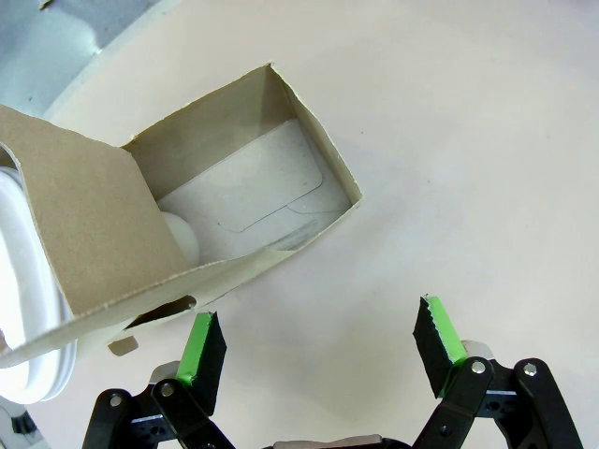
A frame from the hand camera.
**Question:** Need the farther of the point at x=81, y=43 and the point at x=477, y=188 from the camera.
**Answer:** The point at x=81, y=43.

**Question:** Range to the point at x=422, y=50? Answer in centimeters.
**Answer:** Around 23.5 cm.

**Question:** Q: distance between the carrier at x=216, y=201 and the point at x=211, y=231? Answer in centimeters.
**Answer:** Around 2.3 cm.

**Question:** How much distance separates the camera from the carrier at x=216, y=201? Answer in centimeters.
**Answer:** Around 25.1 cm.

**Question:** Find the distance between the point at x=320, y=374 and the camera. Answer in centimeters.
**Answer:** Around 23.3 cm.

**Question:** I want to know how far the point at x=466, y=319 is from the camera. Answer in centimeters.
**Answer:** Around 22.0 cm.

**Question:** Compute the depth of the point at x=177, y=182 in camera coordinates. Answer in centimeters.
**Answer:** Around 24.6 cm.

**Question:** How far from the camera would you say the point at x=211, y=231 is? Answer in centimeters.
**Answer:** Around 25.1 cm.

